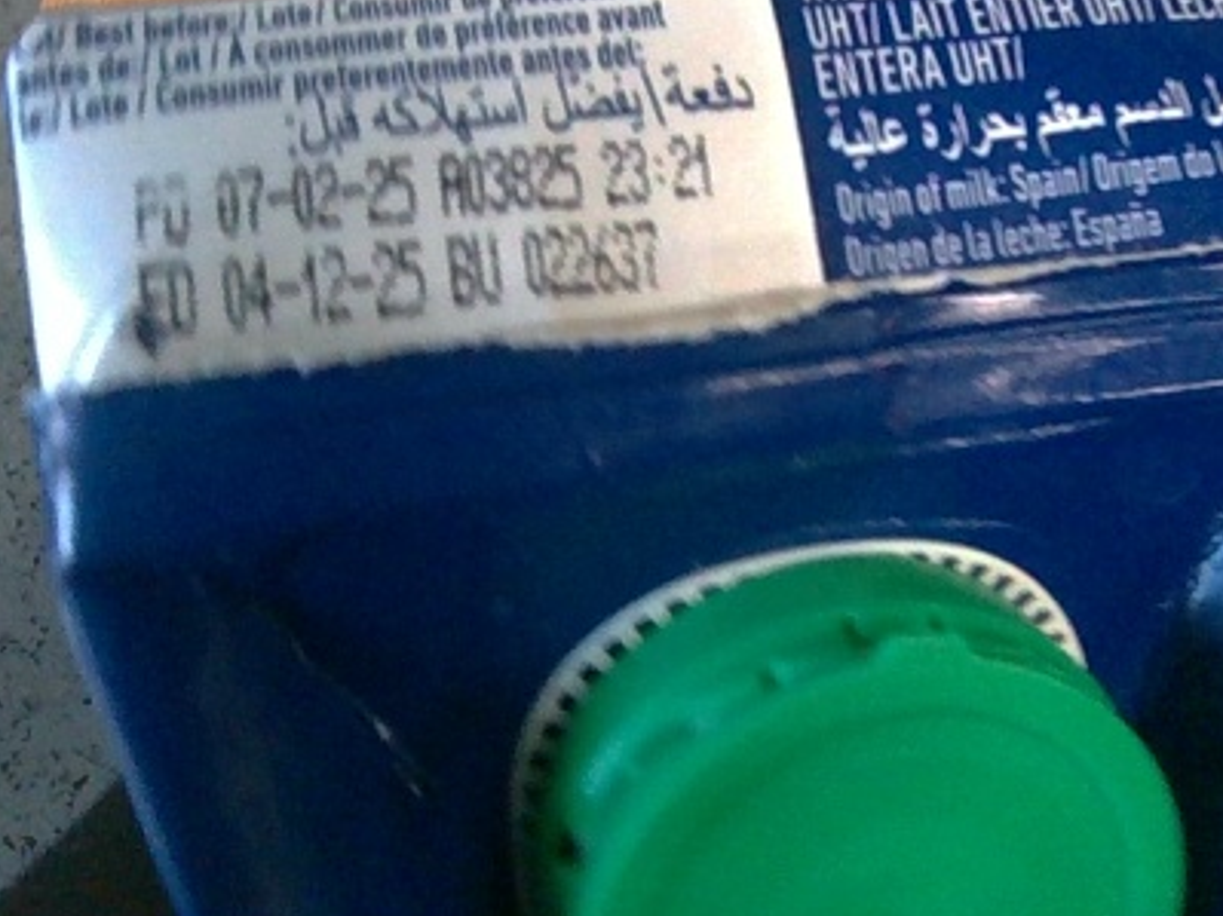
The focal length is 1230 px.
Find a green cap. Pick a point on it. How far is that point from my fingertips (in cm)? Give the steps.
Where the fingertips would meet: pixel (680, 546), depth: about 10.2 cm
Green cap: pixel (841, 788), depth: about 5.9 cm
Ahead = object depth - fingertip depth = 5.9 - 10.2 = -4.3 cm
Right of the fingertips: about 0.4 cm
Down from the fingertips: about 0.3 cm
Distance = sqrt(ahead^2 + right^2 + down^2) = sqrt((-4.3)^2 + 0.4^2 + 0.3^2) = 4.3 cm
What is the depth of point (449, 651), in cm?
6.4
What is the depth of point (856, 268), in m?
0.063
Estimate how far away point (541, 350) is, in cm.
6.2
